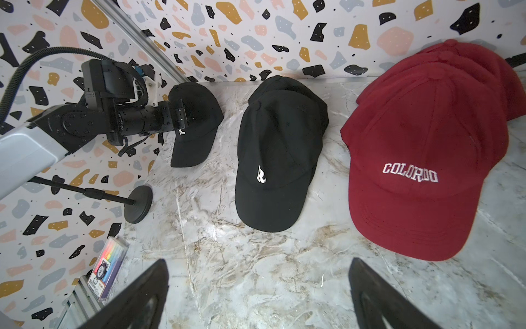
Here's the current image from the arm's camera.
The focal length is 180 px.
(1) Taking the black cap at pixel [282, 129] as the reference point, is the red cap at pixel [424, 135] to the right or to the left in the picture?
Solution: right
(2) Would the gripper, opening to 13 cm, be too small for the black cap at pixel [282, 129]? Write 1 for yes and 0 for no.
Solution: 1
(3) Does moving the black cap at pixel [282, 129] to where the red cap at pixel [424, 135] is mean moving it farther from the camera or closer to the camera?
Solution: closer
